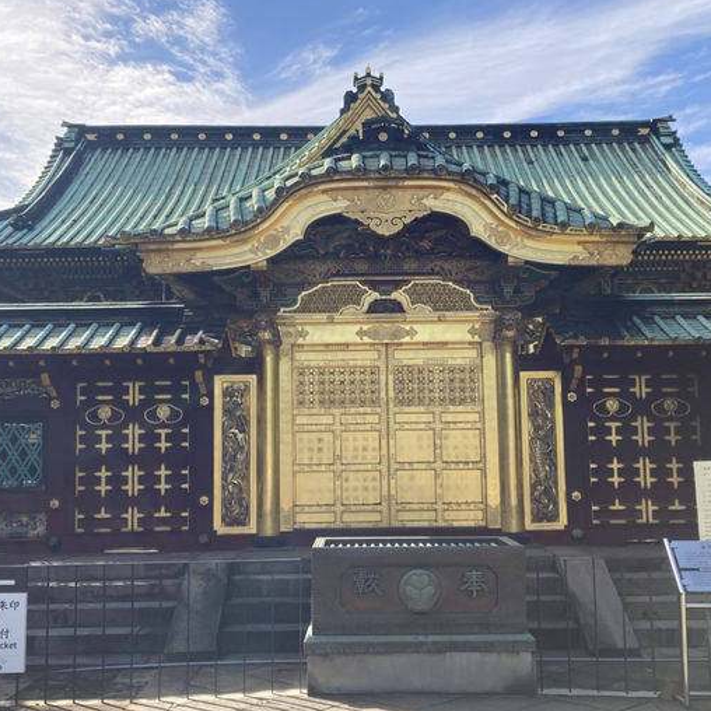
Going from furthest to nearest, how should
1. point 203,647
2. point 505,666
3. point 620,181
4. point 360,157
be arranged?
point 620,181, point 360,157, point 203,647, point 505,666

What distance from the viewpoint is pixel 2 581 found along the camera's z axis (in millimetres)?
6558

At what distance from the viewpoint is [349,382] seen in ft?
35.4

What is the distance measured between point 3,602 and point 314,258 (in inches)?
244

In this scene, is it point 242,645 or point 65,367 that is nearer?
point 242,645

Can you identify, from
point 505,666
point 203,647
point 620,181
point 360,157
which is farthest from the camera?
point 620,181

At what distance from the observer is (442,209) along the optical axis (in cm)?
959

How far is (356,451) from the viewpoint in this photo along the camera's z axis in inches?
422

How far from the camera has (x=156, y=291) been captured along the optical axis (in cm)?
1316

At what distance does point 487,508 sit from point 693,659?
11.6 ft

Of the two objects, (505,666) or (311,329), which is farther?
(311,329)

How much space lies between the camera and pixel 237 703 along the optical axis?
646 centimetres

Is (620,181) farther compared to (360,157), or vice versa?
(620,181)

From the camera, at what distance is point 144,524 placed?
10720mm

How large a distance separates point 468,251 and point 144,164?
10.5 m

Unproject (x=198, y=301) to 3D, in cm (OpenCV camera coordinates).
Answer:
(-241, -83, 1077)

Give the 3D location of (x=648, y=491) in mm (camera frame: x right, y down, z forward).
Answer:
(4484, 2086, 10608)

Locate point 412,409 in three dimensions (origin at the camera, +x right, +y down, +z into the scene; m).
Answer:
(0.88, 0.83, 10.77)

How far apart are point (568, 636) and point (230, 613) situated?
4010 mm

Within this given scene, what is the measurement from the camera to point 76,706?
21.3 ft

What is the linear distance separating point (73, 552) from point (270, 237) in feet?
18.5

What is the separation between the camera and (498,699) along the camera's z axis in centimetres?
637

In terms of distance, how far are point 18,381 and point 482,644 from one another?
26.5ft
